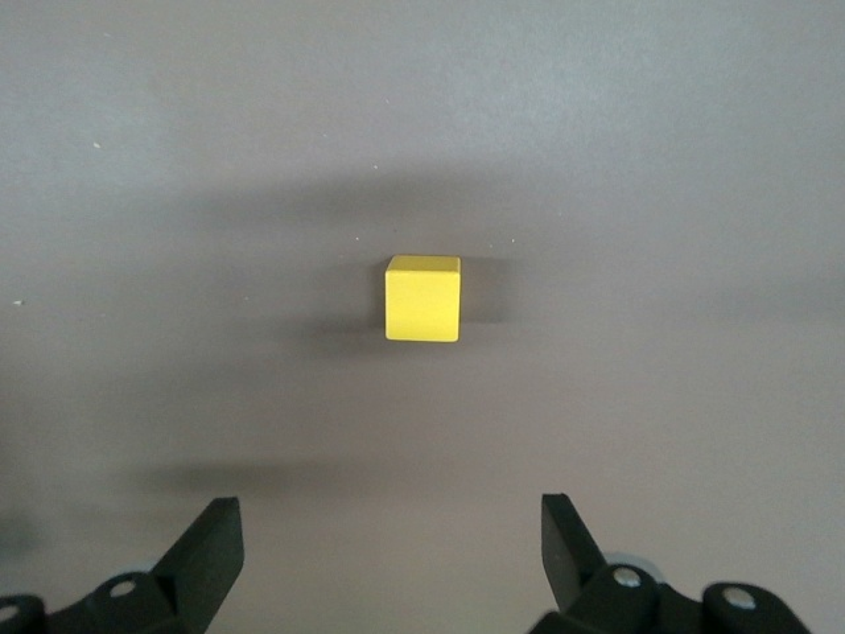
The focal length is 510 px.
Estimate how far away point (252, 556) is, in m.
0.490
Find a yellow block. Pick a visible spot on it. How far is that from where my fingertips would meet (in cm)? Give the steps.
Where the fingertips would meet: pixel (392, 505), depth ≈ 16.4 cm
Yellow block: pixel (423, 300), depth ≈ 35.2 cm
Forward = object depth - fingertip depth = 35.2 - 16.4 = 18.8 cm
Right of the fingertips ≈ 0.9 cm
Down from the fingertips ≈ -7.3 cm
Distance = √(forward² + right² + down²) = √(18.8² + 0.9² + (-7.3)²) = 20.2 cm
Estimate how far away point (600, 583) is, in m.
0.105
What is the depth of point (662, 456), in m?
0.425
